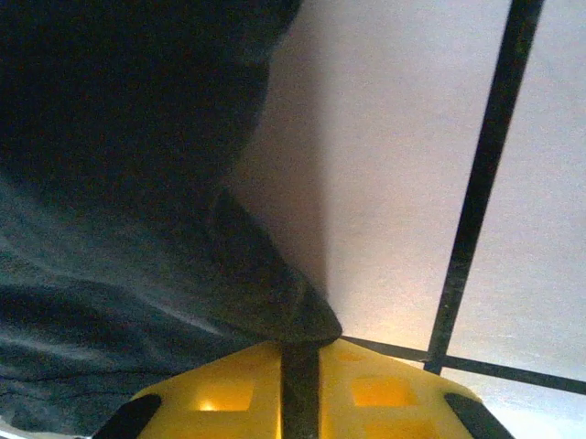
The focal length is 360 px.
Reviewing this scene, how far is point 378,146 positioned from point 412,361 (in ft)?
0.175

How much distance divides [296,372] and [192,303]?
0.029 metres

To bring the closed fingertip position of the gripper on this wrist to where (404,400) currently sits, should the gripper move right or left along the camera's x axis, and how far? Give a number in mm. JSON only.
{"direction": "right", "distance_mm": 19}

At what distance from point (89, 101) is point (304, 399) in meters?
0.079

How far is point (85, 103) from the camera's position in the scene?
67mm

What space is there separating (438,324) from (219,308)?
1.91 inches

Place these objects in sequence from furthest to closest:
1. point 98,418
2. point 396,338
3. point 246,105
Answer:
point 98,418 → point 396,338 → point 246,105

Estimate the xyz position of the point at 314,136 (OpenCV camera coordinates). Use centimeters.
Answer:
(0.4, -1.5, 6.4)

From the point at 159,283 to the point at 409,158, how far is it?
6.0 cm

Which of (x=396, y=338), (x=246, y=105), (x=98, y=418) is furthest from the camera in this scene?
(x=98, y=418)

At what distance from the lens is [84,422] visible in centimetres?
12.9

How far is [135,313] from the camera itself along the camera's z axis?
0.317 feet

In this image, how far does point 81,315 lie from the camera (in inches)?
3.97

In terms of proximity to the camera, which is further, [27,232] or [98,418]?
[98,418]

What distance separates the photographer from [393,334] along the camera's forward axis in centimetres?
8.2

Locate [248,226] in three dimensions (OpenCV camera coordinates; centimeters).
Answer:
(-0.9, 0.1, 7.6)

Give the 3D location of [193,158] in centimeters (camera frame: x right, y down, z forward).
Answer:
(-1.9, -1.2, 6.9)

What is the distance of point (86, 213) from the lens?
0.077 metres

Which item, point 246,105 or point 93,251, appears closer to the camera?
point 246,105

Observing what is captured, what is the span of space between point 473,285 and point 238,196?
5.0 cm

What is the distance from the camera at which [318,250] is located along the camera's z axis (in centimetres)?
7.6

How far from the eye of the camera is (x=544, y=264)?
0.210 ft

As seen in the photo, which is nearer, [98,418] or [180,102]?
[180,102]

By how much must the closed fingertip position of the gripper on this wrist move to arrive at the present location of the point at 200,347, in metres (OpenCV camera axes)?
(-0.027, -0.001, 0.003)

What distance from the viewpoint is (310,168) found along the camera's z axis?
0.220 feet

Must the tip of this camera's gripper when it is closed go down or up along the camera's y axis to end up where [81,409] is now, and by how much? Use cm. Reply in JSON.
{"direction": "down", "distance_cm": 3.1}

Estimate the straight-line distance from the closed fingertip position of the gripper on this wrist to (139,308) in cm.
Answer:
4.4
